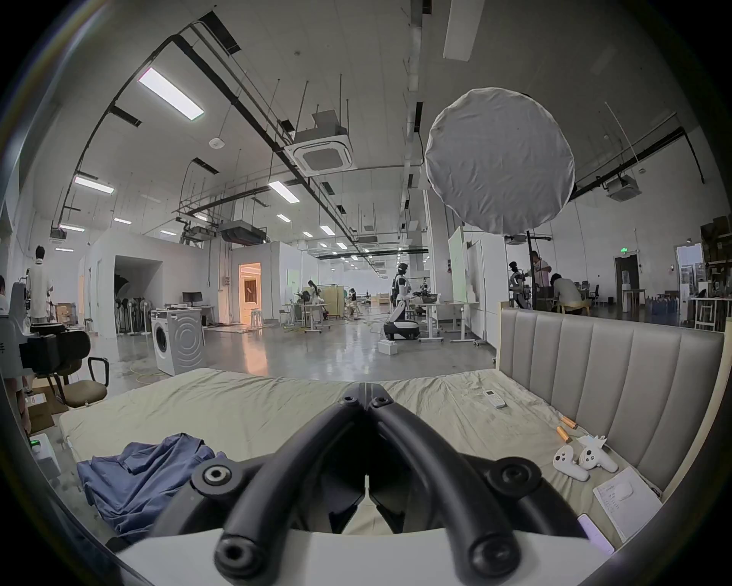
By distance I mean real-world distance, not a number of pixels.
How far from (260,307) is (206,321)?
2079 millimetres

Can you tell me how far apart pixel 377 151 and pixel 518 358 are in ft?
21.399

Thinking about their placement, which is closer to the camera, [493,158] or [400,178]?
[493,158]

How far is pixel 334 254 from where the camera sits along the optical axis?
26.159 feet

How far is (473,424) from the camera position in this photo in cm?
59.8

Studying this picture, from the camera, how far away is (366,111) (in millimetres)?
3964

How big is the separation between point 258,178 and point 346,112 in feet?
12.126

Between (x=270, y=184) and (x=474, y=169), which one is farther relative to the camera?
(x=270, y=184)

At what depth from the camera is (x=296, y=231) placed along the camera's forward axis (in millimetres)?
8205

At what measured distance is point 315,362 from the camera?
3083 millimetres

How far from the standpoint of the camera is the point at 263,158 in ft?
16.753

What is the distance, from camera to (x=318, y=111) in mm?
3830

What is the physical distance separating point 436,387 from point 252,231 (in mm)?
7605

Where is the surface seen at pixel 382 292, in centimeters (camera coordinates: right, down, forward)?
(56.6, -0.8, 746.2)

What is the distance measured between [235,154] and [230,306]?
5.279m

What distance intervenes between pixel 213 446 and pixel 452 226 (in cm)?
668.3

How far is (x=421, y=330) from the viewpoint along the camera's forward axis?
186.29 inches

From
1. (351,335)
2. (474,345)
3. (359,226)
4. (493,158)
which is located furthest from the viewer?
(359,226)

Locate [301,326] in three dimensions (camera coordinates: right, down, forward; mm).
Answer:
(-1955, 1010, 6317)

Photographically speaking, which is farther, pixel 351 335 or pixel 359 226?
pixel 359 226

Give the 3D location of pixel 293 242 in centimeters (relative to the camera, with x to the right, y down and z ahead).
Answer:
(-293.7, -205.3, 824.7)

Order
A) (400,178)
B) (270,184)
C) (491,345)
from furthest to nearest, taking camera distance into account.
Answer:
(400,178) > (270,184) > (491,345)

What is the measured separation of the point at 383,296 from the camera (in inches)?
291.77
